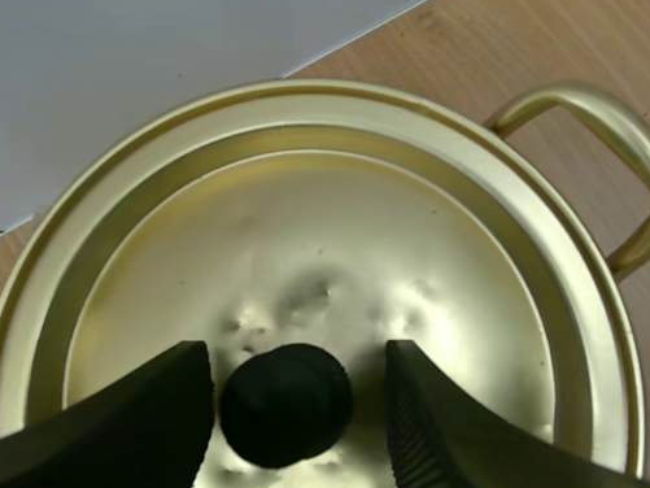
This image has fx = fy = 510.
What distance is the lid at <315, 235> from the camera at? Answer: About 5.5 in.
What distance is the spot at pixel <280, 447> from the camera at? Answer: About 4.4 in.
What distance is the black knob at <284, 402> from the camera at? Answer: About 4.4 in.
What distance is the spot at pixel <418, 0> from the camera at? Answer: About 8.7 in.
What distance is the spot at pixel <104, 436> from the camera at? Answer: About 3.1 in.
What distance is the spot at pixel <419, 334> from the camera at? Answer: About 5.1 in.
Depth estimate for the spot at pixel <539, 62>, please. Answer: About 8.3 in.
